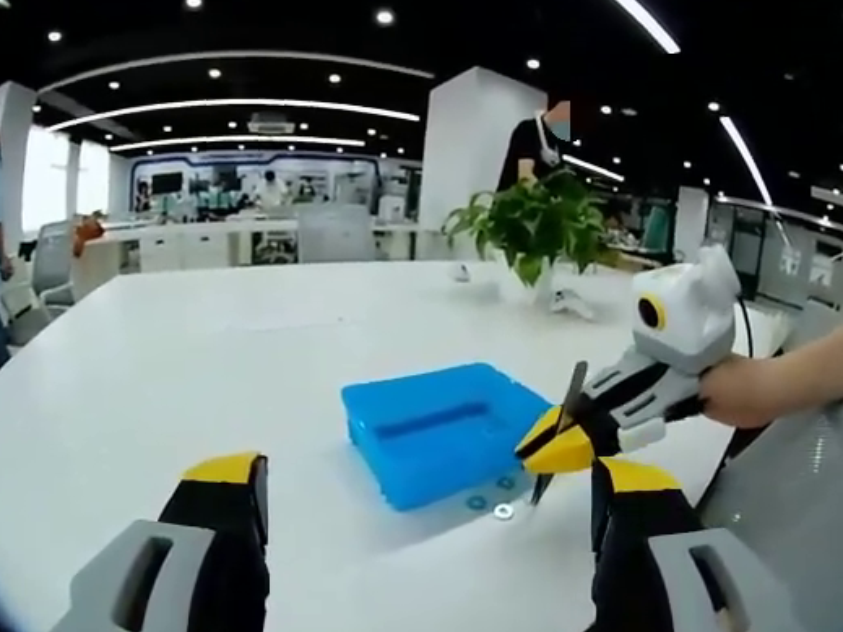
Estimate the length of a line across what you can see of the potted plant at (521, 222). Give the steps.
True size ≈ 25.3 cm
Endpoints: (512, 187), (540, 288)
Size in pixels = √((540 − 512)² + (288 − 187)²) = 105 px
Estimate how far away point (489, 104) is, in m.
3.040
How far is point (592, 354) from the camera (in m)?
0.550
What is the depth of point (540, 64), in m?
2.900
